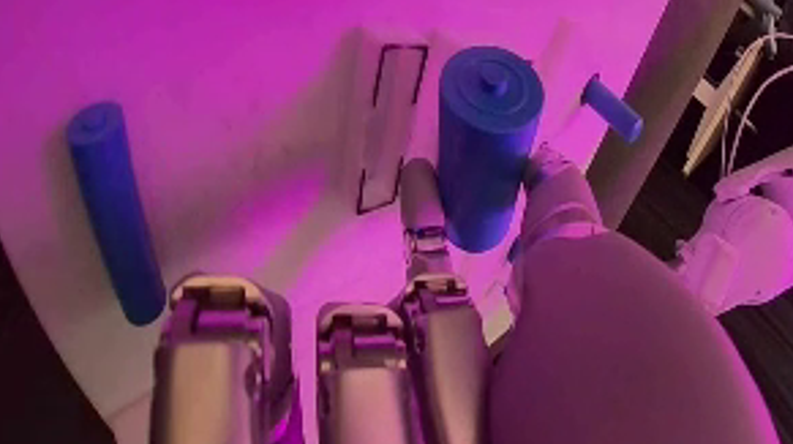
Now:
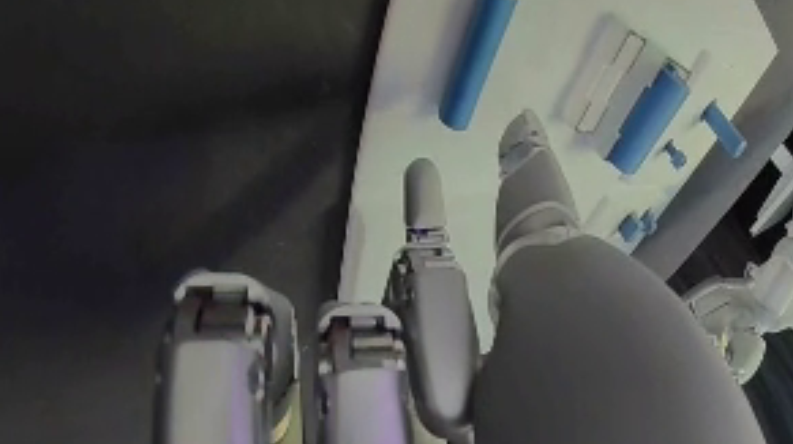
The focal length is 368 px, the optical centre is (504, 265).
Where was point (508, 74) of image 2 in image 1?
[216, 201]
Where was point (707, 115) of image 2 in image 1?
[589, 97]
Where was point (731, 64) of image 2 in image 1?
[608, 23]
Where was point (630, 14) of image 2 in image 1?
[402, 18]
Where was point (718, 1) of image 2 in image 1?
out of view
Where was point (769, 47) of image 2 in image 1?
out of view
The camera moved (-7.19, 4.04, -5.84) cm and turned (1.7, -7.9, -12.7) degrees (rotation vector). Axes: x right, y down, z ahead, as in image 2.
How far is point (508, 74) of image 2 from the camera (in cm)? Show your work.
In image 1: (216, 201)
Lens distortion: too large to triangulate
Estimated depth: about 16.3 cm
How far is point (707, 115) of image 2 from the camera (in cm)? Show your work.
In image 1: (589, 97)
Lens distortion: too large to triangulate
Estimated depth: about 28.6 cm
